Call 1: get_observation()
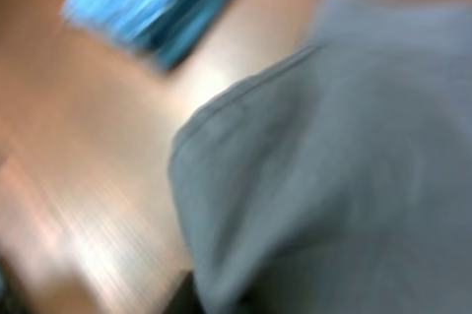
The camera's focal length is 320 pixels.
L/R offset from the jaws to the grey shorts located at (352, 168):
Right by 153 mm
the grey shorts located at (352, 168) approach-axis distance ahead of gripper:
246 mm
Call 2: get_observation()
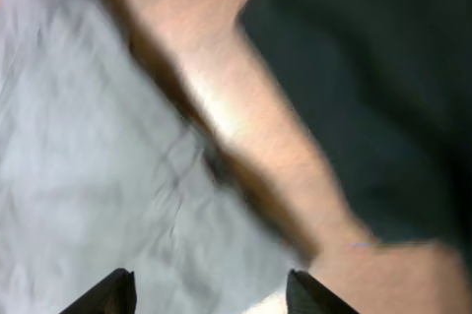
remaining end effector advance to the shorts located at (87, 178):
190 mm
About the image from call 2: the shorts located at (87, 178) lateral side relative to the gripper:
Left
